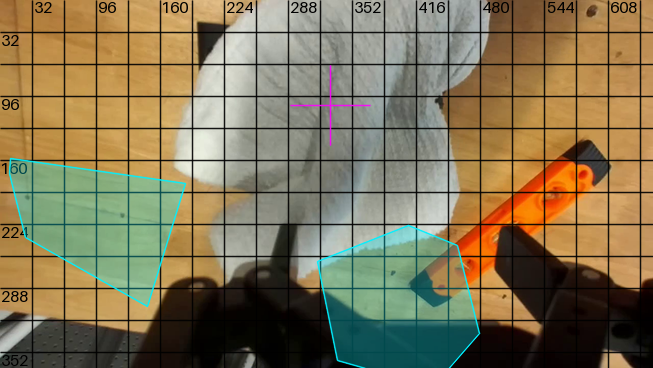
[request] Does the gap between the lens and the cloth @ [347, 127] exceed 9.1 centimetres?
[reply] yep
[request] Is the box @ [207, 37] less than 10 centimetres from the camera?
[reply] nope
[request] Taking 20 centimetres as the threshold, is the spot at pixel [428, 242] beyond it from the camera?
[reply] yep
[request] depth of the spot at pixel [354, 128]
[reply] ~17.4 centimetres
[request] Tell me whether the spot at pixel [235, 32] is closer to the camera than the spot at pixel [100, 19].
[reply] yep
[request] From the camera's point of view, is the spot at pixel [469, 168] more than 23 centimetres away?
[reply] yep
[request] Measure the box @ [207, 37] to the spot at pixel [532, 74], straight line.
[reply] ~28.6 centimetres
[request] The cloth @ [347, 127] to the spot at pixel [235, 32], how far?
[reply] ~6.8 centimetres
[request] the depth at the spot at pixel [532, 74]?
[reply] ~33.6 centimetres
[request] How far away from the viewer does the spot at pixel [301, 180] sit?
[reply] ~18.9 centimetres
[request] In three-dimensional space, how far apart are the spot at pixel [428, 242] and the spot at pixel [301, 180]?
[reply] ~25.2 centimetres
